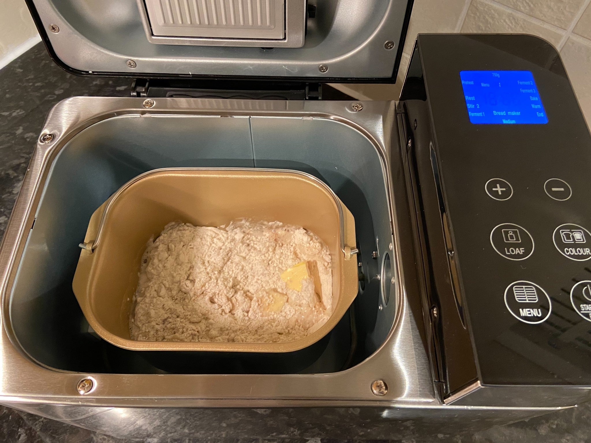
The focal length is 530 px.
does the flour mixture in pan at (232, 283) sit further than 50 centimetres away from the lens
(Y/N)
N
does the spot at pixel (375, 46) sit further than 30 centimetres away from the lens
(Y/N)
Y
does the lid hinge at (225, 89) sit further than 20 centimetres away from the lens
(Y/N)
Y
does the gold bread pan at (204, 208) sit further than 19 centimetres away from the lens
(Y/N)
Y
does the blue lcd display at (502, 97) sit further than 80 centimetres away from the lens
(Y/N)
N
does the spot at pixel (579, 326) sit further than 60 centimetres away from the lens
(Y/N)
N
